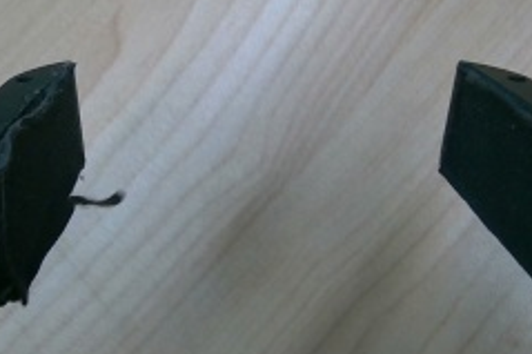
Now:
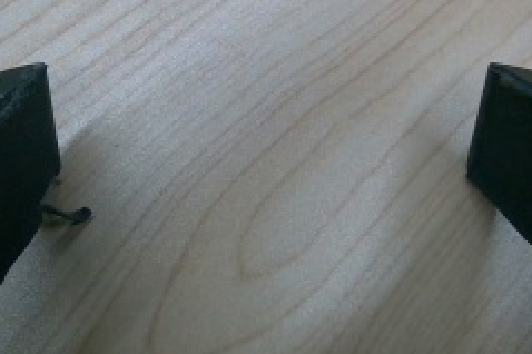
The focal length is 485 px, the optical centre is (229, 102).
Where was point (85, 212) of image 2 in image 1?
moved
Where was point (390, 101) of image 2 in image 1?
[423, 291]
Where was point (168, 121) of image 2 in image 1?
[232, 324]
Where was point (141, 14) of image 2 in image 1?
[199, 221]
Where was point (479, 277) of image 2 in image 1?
out of view
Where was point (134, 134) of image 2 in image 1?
[207, 338]
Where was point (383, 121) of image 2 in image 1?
[418, 312]
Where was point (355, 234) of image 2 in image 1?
out of view
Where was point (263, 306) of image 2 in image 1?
out of view
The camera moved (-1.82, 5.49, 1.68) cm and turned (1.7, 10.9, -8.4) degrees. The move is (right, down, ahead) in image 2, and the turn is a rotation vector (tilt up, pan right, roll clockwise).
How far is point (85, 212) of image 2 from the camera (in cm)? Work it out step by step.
Match in image 1: it moved, so can't triangulate
Depth ≈ 9.5 cm
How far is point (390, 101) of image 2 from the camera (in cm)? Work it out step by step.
Match in image 1: (423, 291)
Lens distortion: small
Corrected for the turn = (423, 291) rotated by (-1.7, -10.9, 8.4) degrees = (295, 317)
Parallax in y = 317 − 101 = 216 px
Pixels from centre = 317 − 102 = 215 px
Depth = (focal length × move down − pixels from centre × move ahead) ÷ parallax = (485 × 5.49 − 215 × 1.68) ÷ 216 = (2662.65 − 361.2) ÷ 216 = 2301.45 ÷ 216 = 10.7 cm
